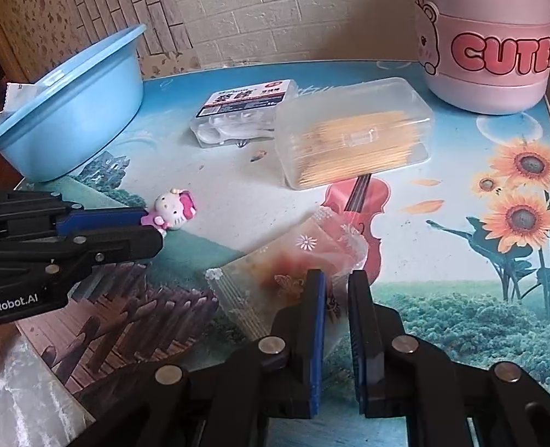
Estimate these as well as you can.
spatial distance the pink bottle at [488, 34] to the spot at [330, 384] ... 20.4 cm.
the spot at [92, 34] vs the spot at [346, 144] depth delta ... 91.0 cm.
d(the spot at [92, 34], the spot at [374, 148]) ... 143.1 cm.
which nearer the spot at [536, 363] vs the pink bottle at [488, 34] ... The spot at [536, 363].
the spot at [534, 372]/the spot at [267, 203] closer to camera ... The spot at [534, 372].
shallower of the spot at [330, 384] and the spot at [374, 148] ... The spot at [330, 384].
